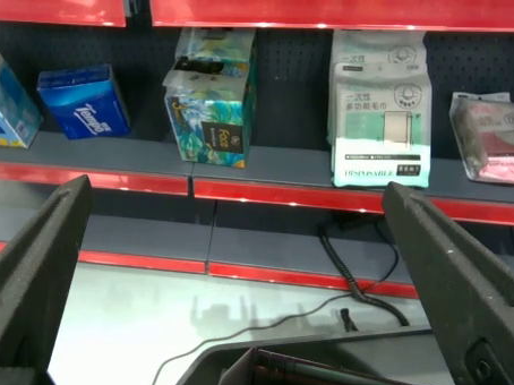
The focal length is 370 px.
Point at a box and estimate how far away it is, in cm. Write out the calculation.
Pixel: (78, 91)
Endpoints: (49, 107), (122, 98)
Size in the image = sqrt((122 - 49)^2 + (107 - 98)^2) = 74 px
True size ≈ 14.7 cm
Depth = focal length * true size / size in the image = 370 * 14.7 / 74 = 73.5 cm
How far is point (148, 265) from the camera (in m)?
1.129
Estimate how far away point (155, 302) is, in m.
1.167
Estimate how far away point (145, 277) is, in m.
1.198
